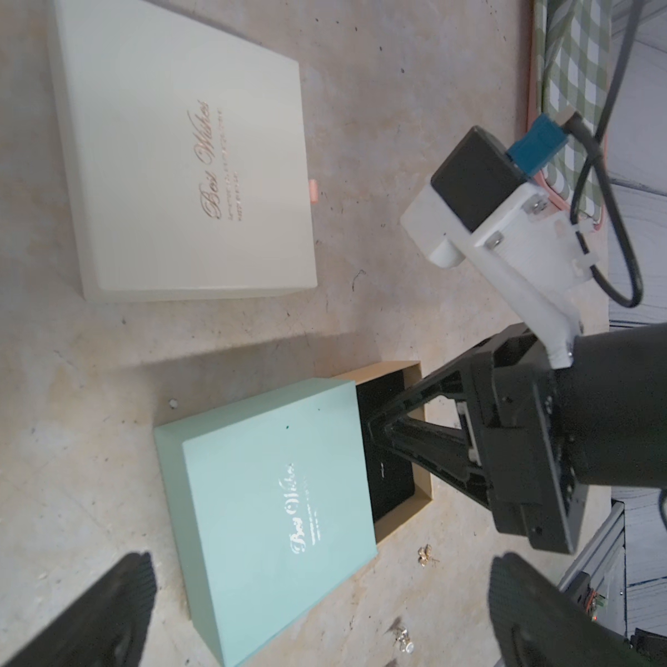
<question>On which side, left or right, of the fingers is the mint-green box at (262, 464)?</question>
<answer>Left</answer>
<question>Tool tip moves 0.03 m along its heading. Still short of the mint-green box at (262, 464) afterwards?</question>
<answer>Yes</answer>
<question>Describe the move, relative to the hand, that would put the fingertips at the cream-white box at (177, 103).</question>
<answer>Left 0.048 m, up 0.103 m, forward 0.097 m</answer>
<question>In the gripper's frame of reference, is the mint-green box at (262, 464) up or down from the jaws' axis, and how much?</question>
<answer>Down 0.021 m</answer>
